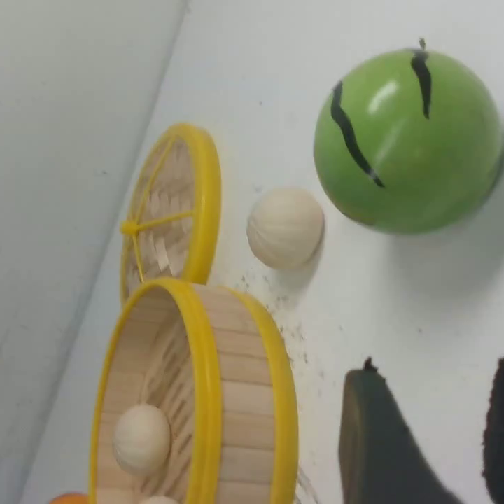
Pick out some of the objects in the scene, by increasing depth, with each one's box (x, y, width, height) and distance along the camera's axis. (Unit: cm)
- green watermelon ball: [314, 49, 189, 184]; 23.8 cm
- round bamboo steamer basket: [89, 278, 209, 226]; 37.5 cm
- round bamboo steamer basket: [120, 124, 101, 178]; 56.7 cm

